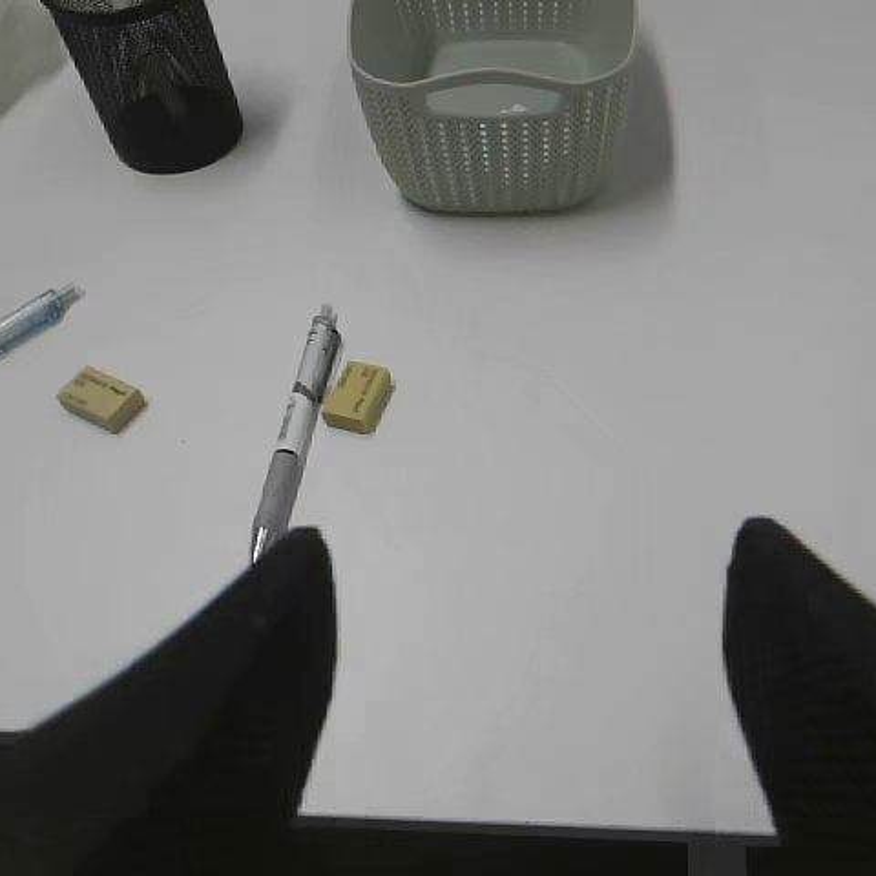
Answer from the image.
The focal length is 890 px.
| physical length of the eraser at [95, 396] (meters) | 0.033 |
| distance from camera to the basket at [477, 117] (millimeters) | 434 |
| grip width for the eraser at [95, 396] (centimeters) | 2.2 |
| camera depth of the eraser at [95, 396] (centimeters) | 40.9 |
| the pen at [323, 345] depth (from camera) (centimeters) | 43.1 |
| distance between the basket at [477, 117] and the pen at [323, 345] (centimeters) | 13.3 |
